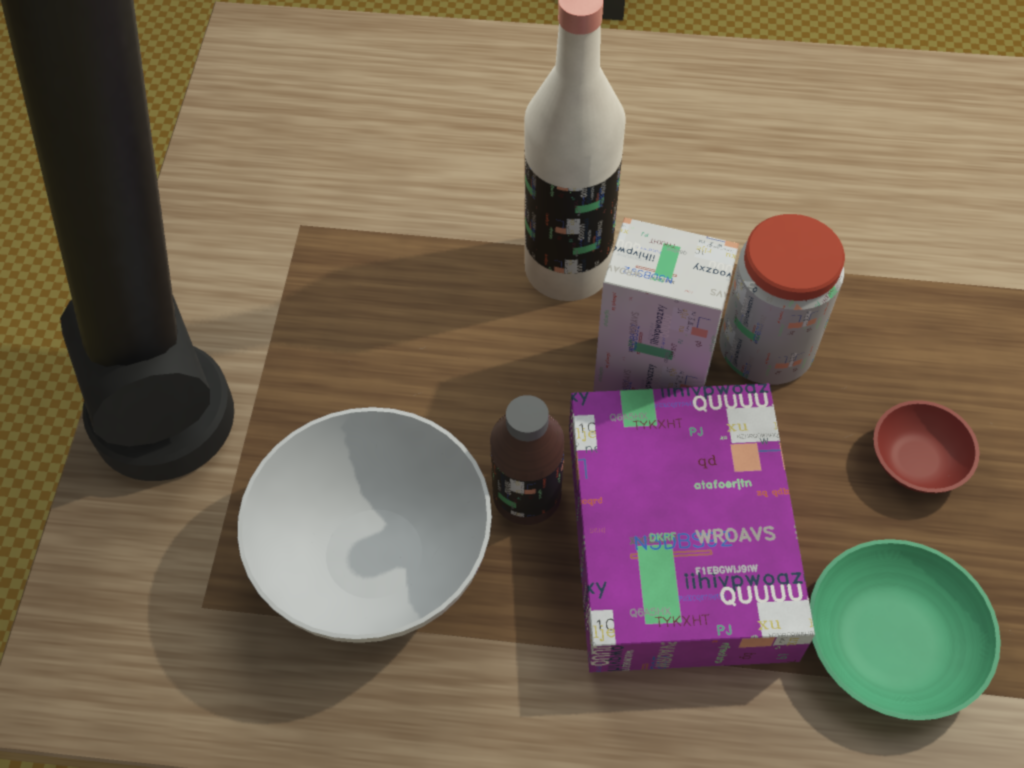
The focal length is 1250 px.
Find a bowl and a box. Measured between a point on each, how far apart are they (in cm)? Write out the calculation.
Bowl: at (926, 446), depth ≈ 100.4 cm
Box: at (686, 530), depth ≈ 90.9 cm
Gap across the image ≈ 21.3 cm
Depth gap = 100.4 − 90.9 = 9.5 cm
Total distance = √(gap across the image² + depth gap²) = √(21.3² + 9.5²) = 23.3 cm
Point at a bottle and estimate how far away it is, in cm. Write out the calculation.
Location: (527, 462)
Edge pixels: (491, 460), (562, 460)
Size in pixels = 562 − 491 = 71 px
True size ≈ 5.1 cm
Distance = focal length × true size ÷ size in pixels = 1250 × 5.1 ÷ 71 = 89.8 cm
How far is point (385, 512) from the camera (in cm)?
97.9
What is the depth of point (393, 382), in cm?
104.4
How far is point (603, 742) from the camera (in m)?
0.889
